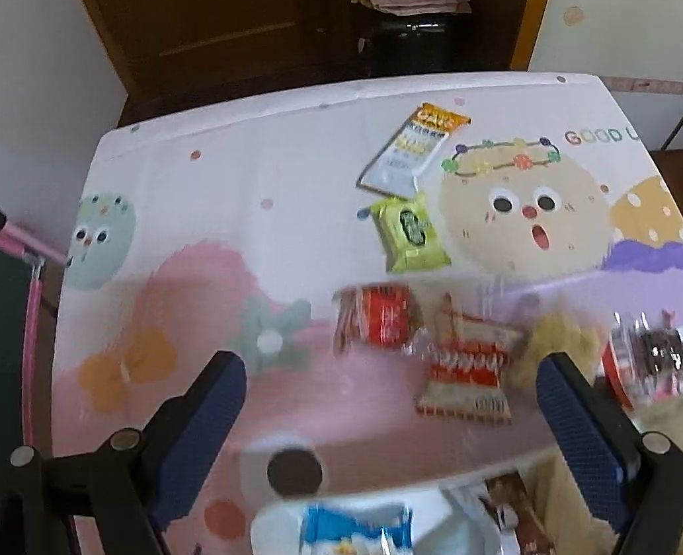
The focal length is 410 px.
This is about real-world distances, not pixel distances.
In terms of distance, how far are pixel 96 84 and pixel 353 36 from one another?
939 mm

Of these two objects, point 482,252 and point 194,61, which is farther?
point 194,61

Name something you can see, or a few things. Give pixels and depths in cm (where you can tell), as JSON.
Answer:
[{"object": "yellow puffed snack", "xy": [561, 343]}, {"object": "clear red-edged pack", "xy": [654, 363]}, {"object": "white-orange packet", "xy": [412, 145], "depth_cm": 35.6}, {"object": "white bin", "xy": [283, 528], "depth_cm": 21.9}]

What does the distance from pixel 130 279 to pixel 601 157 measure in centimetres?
49.7

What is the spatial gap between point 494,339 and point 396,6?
35.80 inches

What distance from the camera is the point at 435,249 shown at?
31.9cm

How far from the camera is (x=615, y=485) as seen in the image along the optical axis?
0.06 metres

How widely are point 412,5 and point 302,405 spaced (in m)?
0.97

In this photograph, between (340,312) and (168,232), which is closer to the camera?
(340,312)

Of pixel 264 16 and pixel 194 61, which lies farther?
pixel 194 61

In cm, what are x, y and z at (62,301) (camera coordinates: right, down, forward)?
(-29.2, 3.0, 35.1)

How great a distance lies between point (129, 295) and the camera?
1.136ft

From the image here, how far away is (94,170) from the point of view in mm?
419

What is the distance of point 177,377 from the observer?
0.31 meters

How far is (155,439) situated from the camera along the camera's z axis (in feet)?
0.26

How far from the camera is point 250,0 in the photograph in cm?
113.9

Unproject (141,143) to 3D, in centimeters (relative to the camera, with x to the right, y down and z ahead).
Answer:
(-24.4, -15.4, 42.6)

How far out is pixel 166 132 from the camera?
42.8 centimetres
